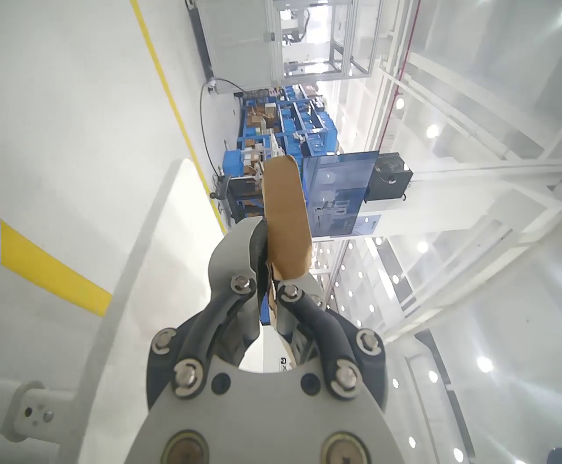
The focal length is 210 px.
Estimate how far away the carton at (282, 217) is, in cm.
12.8
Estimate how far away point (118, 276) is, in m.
0.902
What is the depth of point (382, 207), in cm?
365.6
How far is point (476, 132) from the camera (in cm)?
346.1
